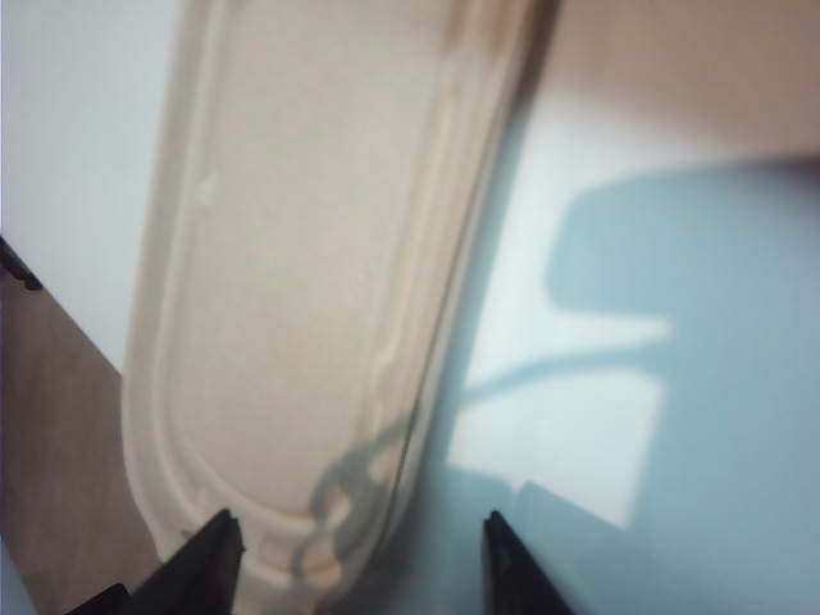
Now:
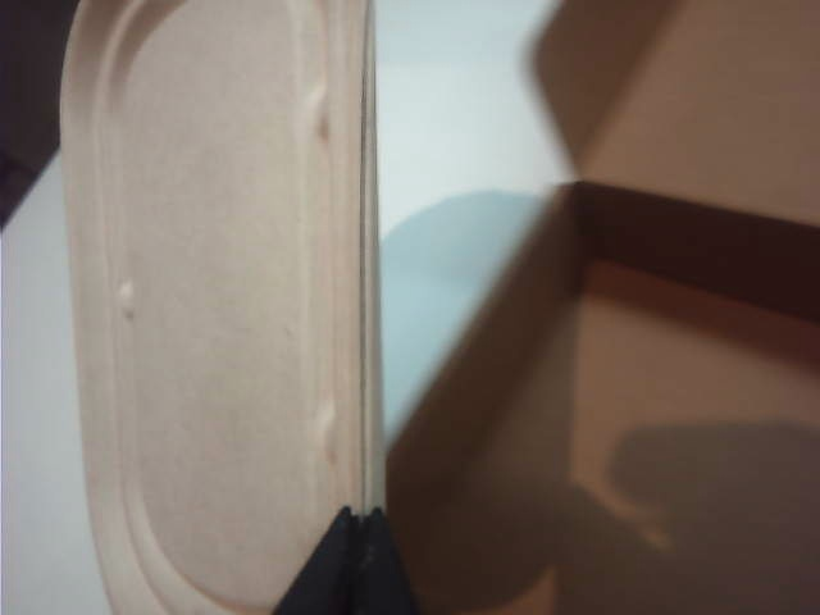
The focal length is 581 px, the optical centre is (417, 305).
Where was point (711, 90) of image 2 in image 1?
out of view
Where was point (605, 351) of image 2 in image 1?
out of view
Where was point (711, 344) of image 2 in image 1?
out of view
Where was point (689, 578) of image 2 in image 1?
out of view
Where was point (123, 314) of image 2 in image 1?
moved
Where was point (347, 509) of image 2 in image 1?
on the gripper
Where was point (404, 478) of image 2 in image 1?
out of view
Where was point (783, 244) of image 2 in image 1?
out of view
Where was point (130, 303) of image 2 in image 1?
moved
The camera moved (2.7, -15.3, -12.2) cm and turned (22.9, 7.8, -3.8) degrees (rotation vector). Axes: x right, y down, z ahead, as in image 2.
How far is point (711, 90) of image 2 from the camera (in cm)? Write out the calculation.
Match in image 1: out of view, so can't triangulate
Estimated depth: about 22.3 cm
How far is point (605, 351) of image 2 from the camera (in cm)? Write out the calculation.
Match in image 1: out of view, so can't triangulate
Estimated depth: about 26.3 cm
